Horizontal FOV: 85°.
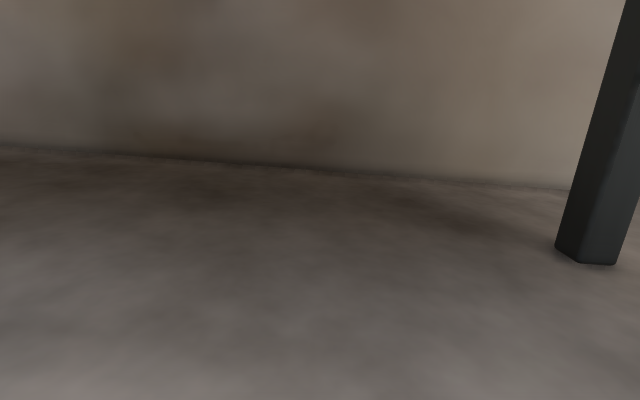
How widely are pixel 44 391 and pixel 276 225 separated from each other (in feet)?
1.164

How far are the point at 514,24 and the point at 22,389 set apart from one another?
1.120m

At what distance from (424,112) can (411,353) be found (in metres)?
0.784

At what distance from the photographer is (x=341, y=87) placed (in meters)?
0.935

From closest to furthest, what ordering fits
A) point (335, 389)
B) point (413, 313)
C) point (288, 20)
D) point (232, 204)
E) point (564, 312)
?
point (335, 389) → point (413, 313) → point (564, 312) → point (232, 204) → point (288, 20)

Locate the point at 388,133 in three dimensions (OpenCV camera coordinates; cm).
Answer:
(19.2, -18.6, 97.0)

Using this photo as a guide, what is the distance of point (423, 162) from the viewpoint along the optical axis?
99.3 centimetres

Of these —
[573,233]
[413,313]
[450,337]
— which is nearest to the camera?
[450,337]

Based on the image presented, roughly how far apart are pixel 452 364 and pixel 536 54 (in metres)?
0.932

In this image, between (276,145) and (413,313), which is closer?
(413,313)

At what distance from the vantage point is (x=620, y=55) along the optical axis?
17.84 inches

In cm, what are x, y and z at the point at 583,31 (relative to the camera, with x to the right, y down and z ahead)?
(68.0, -43.5, 89.5)

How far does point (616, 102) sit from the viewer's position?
0.454 metres

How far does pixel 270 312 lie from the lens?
13.15 inches

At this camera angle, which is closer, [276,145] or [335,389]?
[335,389]

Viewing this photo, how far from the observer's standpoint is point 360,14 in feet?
2.903

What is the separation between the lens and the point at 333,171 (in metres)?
1.001

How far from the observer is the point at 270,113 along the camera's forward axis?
95.5 centimetres

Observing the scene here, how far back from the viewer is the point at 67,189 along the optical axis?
648mm

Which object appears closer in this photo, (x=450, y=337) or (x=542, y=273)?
(x=450, y=337)

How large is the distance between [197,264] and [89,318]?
125mm

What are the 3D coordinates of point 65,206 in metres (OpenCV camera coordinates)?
(-0.413, 0.011, 0.563)

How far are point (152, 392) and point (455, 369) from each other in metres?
0.228
